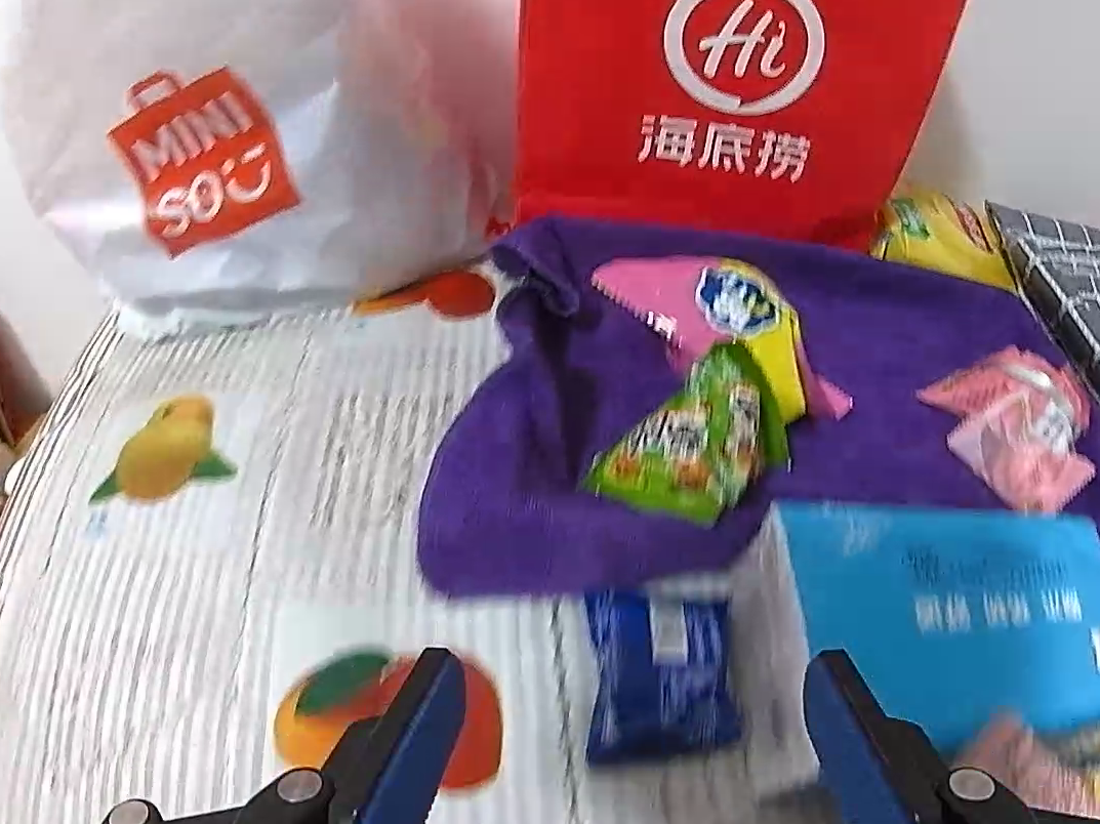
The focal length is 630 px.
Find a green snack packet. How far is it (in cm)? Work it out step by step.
Position in the image: (698, 450)
Edges: (657, 410), (740, 495)
Size in the image = √((740 - 657)² + (495 - 410)²) = 119 px
Real size ≈ 4.4 cm
Distance = focal length · real size / size in the image = 630 · 4.4 / 119 = 23.3 cm
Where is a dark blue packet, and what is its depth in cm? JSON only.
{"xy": [664, 700], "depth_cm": 19.7}
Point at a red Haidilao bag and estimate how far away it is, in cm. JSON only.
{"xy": [738, 15], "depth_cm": 24.1}
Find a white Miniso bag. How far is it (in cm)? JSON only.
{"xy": [220, 117], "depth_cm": 19.8}
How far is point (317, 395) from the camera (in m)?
0.27
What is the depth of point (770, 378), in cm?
25.4
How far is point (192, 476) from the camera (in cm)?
23.7
